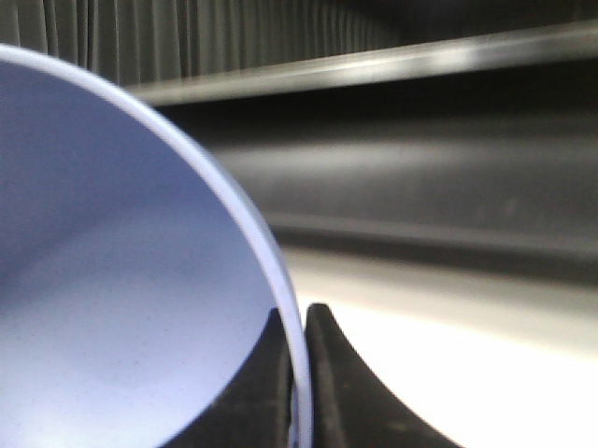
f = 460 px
How far would I have to move to get from the surface at (x=321, y=343) to the surface at (x=361, y=315) in a straight line (m)?
0.300 m

distance camera the surface at (x=188, y=211)
Answer in m.
0.137 m

How far would I have to move to get from the surface at (x=226, y=181) to the surface at (x=191, y=225) in a straight line (m)?
0.048 m

What depth does the camera see the surface at (x=321, y=343) at (m)?
0.092 m

Is the surface at (x=338, y=163) nearer to the camera than the surface at (x=312, y=429), or the other way round?
The surface at (x=312, y=429)

I need to know which is nearer the camera, the surface at (x=191, y=225) or the surface at (x=226, y=181).
The surface at (x=226, y=181)

